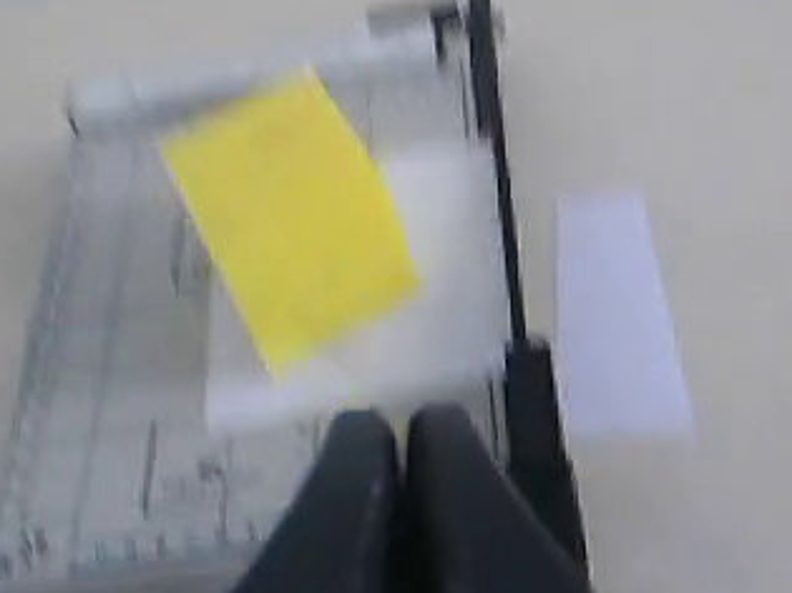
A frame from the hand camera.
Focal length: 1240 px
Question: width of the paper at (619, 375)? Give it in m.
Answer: 0.041 meters

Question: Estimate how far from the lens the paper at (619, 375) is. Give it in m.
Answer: 0.445 meters

